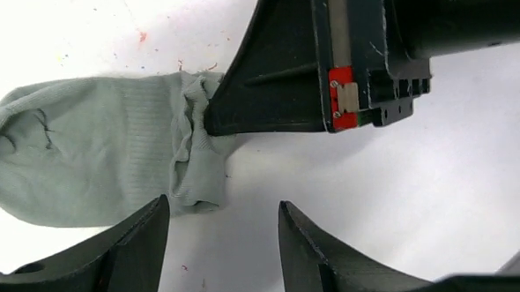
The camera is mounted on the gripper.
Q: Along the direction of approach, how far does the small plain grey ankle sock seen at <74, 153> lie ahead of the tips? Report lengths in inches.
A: Roughly 1.6 in
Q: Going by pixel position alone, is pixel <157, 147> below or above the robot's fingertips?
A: Above
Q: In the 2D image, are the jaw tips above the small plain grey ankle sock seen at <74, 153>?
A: No
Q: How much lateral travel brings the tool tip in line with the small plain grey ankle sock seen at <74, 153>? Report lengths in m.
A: Left 0.082 m
